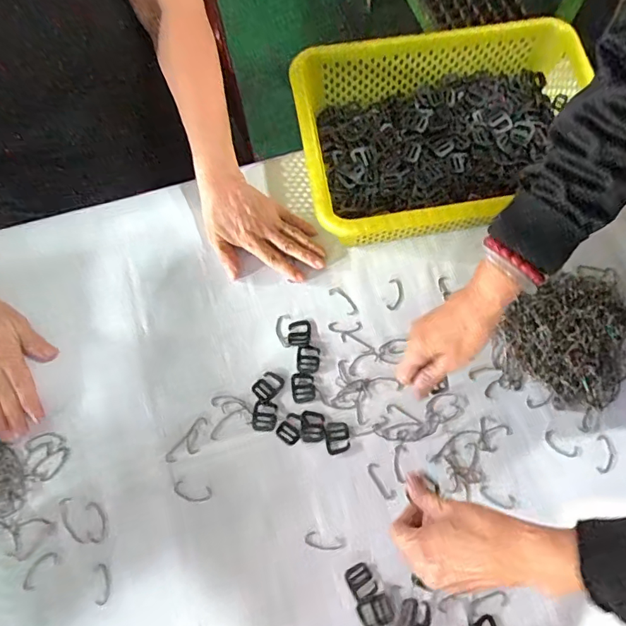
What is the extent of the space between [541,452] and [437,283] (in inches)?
8.67

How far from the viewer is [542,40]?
0.598 meters

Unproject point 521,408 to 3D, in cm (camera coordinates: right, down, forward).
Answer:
(23.1, 10.5, 50.8)

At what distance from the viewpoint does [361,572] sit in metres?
0.460

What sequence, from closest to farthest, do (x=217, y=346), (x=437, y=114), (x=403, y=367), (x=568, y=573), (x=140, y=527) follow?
1. (x=568, y=573)
2. (x=403, y=367)
3. (x=140, y=527)
4. (x=217, y=346)
5. (x=437, y=114)

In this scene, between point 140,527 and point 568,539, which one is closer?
point 568,539

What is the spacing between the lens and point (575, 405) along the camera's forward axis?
501mm

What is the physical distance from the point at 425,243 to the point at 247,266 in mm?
218

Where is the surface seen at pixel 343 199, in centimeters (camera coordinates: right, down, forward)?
(3.9, -13.9, 58.1)

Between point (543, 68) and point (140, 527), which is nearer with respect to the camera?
point (140, 527)

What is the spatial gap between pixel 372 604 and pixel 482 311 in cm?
30.1

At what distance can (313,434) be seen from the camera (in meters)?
0.505

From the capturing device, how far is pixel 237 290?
56.6 cm

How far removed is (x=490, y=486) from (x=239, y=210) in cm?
41.6

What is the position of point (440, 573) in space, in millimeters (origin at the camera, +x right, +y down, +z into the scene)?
(96, 196, 347)

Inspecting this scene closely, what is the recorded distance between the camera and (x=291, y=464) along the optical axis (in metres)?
0.496

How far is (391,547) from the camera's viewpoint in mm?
465

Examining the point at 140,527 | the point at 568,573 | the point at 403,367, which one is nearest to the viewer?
the point at 568,573

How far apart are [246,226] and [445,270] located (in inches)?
9.63

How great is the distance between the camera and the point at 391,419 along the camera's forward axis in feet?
1.674

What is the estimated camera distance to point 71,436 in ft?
1.716

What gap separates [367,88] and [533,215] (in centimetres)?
34.9

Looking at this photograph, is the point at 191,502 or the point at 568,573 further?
the point at 191,502
